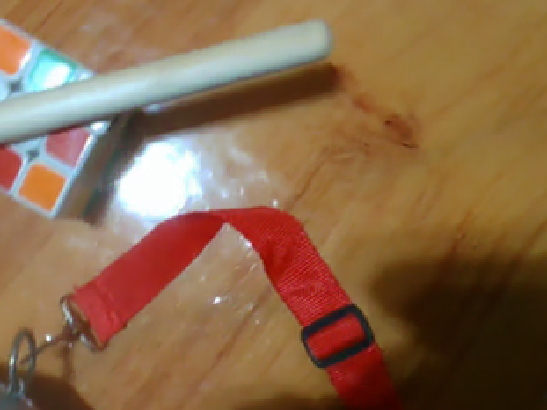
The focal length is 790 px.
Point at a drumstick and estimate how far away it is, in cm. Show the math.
Position in the image: (36, 115)
Edges: (26, 95), (36, 136)
Apparent size = sqrt((36 - 26)^2 + (136 - 95)^2) = 42 px
Physical size ≈ 1.5 cm
Distance = focal length * physical size / apparent size = 790 * 1.5 / 42 = 28.2 cm
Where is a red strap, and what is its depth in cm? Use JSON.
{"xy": [132, 278], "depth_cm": 35.5}
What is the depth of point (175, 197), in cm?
35.4
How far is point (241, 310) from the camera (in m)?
0.356
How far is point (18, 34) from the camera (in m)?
0.296
